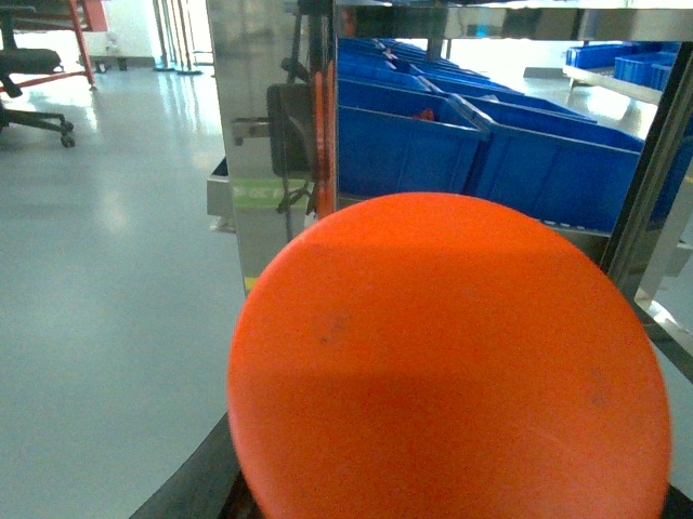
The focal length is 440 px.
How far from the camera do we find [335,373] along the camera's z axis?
0.221ft

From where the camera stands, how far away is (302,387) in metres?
0.067

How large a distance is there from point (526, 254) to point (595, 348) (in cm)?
1.9

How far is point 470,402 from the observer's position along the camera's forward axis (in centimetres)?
6.5

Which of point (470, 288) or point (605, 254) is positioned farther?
point (605, 254)

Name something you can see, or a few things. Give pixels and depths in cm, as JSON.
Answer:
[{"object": "orange disc", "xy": [448, 362], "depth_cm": 6.8}]

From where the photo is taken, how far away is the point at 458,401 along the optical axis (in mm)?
65

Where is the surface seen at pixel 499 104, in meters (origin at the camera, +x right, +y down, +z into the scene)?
(0.374, -0.419, 1.107)

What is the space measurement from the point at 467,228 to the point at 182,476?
6.5cm

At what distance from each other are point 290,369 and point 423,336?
0.022 m

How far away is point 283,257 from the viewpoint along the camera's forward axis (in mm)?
79

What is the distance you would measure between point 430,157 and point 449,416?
2.637ft

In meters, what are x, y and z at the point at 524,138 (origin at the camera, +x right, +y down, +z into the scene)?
(0.321, -0.242, 0.813)

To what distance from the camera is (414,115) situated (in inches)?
43.08

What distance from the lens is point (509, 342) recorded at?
0.227 ft

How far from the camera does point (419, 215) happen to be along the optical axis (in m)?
0.083

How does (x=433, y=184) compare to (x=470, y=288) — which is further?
(x=433, y=184)
